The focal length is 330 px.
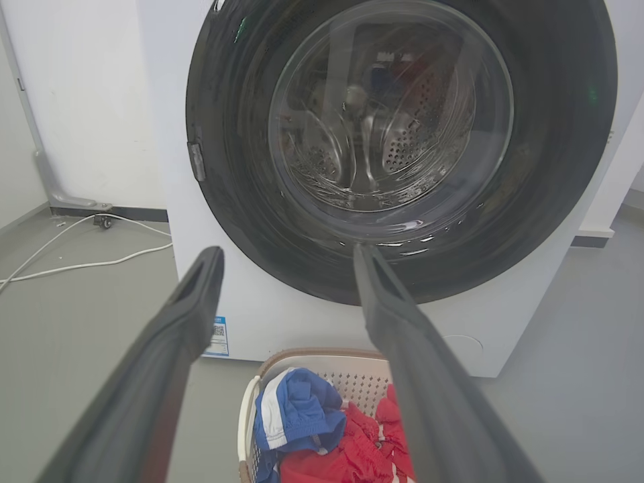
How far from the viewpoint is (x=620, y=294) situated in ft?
3.226

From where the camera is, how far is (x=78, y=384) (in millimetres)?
614

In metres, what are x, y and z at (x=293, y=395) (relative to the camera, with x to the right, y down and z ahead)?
(-0.041, 0.214, 0.458)

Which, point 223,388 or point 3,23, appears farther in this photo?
point 3,23

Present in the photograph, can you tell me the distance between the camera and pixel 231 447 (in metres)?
0.541

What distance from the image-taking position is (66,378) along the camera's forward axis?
2.038ft

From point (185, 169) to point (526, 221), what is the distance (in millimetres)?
461

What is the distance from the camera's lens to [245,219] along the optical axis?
44.9 cm

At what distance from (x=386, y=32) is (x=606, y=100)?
252 millimetres

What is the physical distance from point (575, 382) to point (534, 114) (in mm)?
628

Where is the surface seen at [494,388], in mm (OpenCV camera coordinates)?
(348, 298, 684)

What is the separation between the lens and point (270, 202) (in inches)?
17.89

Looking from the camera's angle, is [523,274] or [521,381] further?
[521,381]

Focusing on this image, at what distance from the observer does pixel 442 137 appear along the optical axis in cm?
46.1

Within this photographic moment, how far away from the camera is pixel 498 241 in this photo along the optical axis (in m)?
0.457

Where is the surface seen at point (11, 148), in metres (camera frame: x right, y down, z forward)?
(-0.940, -0.281, 0.905)

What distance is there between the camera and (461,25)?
35.6 cm

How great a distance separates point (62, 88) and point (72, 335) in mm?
740

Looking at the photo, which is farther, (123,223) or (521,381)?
(123,223)

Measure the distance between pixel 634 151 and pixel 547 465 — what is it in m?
0.999

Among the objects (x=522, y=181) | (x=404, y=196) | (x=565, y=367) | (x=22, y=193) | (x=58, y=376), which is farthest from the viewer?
(x=22, y=193)

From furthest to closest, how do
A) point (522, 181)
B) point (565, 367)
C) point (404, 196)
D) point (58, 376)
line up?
point (565, 367)
point (58, 376)
point (404, 196)
point (522, 181)

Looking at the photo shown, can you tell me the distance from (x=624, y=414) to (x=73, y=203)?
160.7 cm
